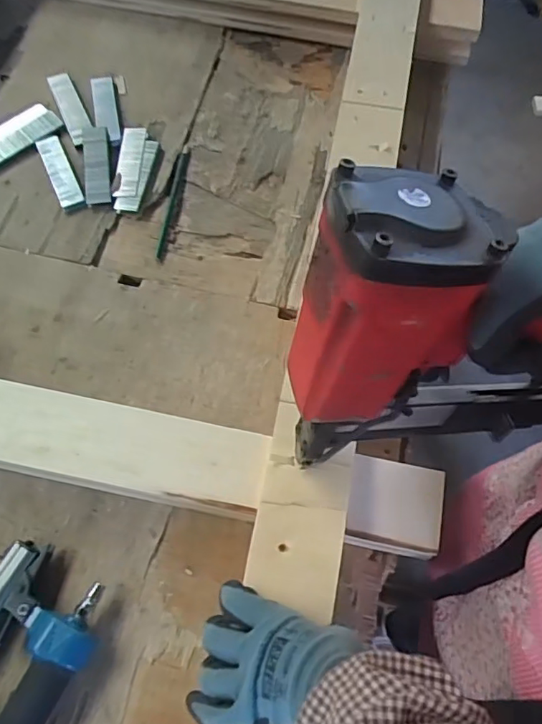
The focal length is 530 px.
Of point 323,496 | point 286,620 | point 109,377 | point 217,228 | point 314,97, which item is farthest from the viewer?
point 314,97

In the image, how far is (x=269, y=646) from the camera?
356 millimetres

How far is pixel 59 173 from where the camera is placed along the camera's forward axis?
2.036 ft

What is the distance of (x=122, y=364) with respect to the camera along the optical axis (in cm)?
53.8

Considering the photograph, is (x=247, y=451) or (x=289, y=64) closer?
(x=247, y=451)

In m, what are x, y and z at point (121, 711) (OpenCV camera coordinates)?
(-0.120, 0.281, 0.419)

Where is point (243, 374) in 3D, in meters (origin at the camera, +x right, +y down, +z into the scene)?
(-0.028, 0.013, 0.537)

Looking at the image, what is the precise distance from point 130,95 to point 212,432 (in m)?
0.47

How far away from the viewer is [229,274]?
59.0 cm

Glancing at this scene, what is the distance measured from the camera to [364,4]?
65.6 cm

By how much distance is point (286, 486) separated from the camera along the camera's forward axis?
431 mm

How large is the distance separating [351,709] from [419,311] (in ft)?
0.66

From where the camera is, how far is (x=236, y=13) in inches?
27.95

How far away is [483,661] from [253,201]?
514mm

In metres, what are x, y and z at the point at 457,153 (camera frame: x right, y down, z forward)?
(0.527, -0.588, 1.506)

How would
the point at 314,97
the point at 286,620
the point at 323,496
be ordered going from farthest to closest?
the point at 314,97, the point at 323,496, the point at 286,620

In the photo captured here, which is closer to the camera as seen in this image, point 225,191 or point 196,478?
point 196,478

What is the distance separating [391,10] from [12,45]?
488 millimetres

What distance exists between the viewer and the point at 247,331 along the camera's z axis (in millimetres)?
556

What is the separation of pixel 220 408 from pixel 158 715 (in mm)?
263

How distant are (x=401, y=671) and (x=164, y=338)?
0.38 metres

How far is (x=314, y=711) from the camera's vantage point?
27.8 cm

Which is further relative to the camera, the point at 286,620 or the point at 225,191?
the point at 225,191
